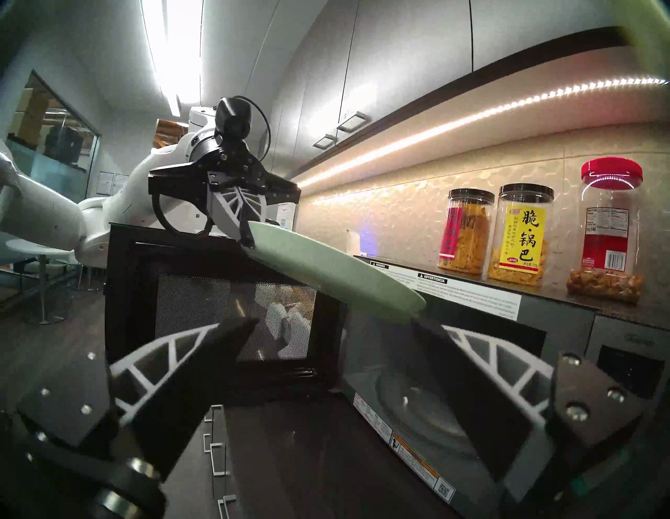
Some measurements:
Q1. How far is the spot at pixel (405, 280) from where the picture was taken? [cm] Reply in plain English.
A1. The spot at pixel (405, 280) sits 40 centimetres from the camera.

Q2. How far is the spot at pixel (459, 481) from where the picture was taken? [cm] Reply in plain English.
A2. The spot at pixel (459, 481) sits 27 centimetres from the camera.

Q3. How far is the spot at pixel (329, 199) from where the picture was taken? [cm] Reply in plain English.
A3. The spot at pixel (329, 199) sits 162 centimetres from the camera.

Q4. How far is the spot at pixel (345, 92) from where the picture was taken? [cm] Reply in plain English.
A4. The spot at pixel (345, 92) sits 72 centimetres from the camera.

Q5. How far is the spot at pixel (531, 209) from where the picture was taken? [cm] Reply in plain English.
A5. The spot at pixel (531, 209) sits 38 centimetres from the camera.

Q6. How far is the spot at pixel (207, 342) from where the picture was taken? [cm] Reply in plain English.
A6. The spot at pixel (207, 342) sits 8 centimetres from the camera.

